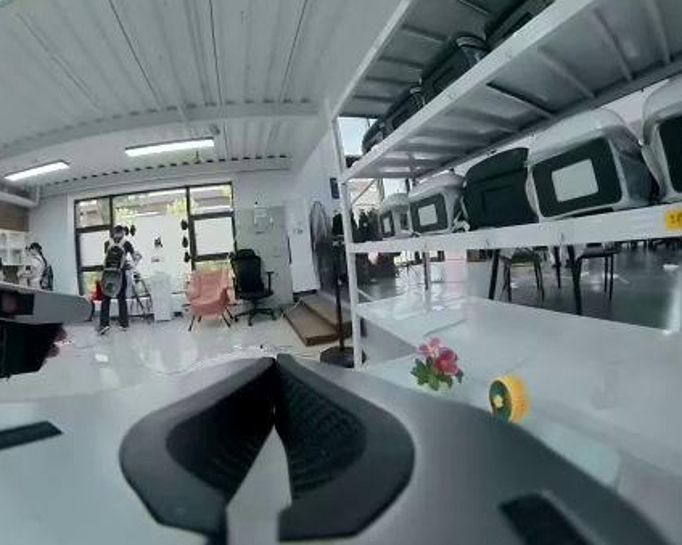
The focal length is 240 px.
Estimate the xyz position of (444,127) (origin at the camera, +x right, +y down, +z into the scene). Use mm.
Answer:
(427, -537, 844)

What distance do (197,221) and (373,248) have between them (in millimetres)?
3851

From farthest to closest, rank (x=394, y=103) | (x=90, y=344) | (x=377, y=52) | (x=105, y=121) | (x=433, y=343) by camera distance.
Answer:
(x=90, y=344) → (x=105, y=121) → (x=394, y=103) → (x=377, y=52) → (x=433, y=343)

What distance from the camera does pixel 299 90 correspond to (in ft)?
7.672

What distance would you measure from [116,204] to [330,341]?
441.4 cm

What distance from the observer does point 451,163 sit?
1.322 meters

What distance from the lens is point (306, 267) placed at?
14.050 feet

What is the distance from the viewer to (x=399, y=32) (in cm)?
72.7

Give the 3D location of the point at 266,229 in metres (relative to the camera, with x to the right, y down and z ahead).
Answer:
(-1.269, -0.739, 3.976)

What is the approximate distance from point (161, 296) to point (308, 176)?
11.751 feet

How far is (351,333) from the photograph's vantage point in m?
2.781

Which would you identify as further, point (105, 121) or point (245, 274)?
point (245, 274)

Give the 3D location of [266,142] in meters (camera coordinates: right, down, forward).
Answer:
(-1.164, -2.148, 3.497)

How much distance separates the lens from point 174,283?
3729 mm

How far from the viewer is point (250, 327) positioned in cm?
328.1

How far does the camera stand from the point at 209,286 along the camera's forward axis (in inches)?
135.03

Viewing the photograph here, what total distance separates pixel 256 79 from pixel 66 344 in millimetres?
4284

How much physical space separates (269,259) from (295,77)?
281.0 centimetres

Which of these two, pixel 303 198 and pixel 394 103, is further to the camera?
pixel 303 198

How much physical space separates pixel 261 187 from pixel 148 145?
2.226 meters

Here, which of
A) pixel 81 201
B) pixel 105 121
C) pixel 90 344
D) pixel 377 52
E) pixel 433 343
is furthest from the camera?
pixel 81 201

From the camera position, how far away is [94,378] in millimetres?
1501
